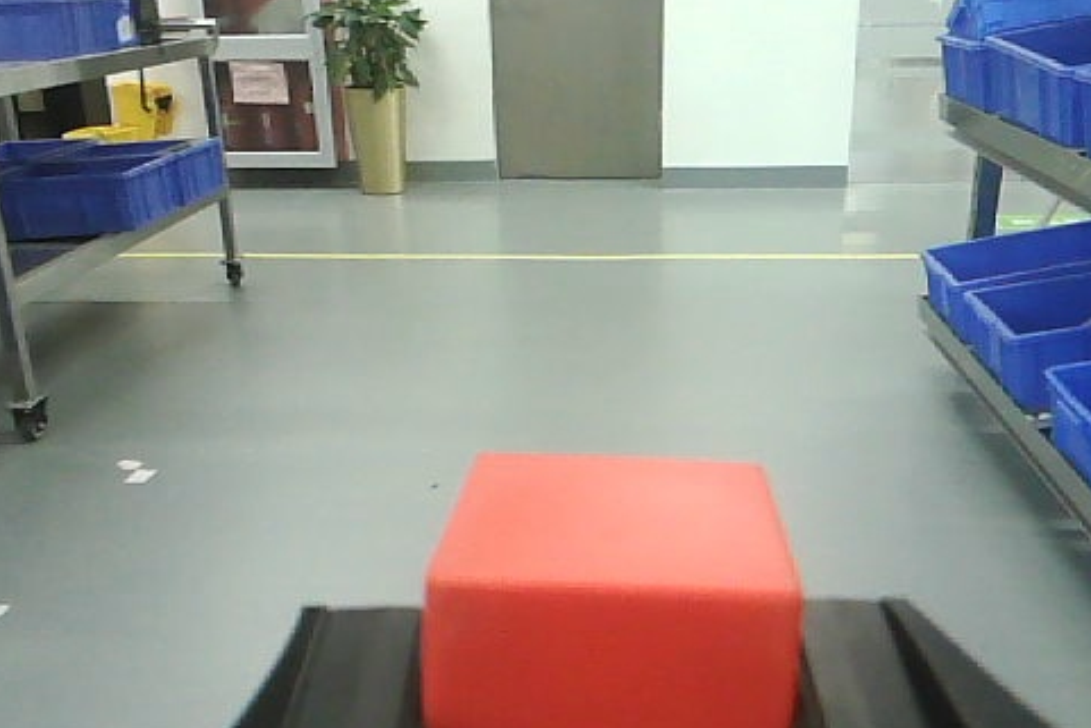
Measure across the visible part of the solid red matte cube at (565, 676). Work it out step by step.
Physical size ~ 3.3 cm
Edges: (422, 669), (794, 688)
Size in pixels = sqrt((794 - 422)**2 + (688 - 669)**2) = 372 px
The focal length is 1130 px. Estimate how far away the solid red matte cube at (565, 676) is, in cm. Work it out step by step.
Depth = focal length * physical size / size in pixels = 1130 * 3.3 / 372 = 10.0 cm
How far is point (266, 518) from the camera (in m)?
2.255
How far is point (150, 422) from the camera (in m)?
2.726
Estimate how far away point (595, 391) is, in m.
2.856
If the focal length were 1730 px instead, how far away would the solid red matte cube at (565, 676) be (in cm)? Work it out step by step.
Depth = focal length * physical size / size in pixels = 1730 * 3.3 / 372 = 15.3 cm
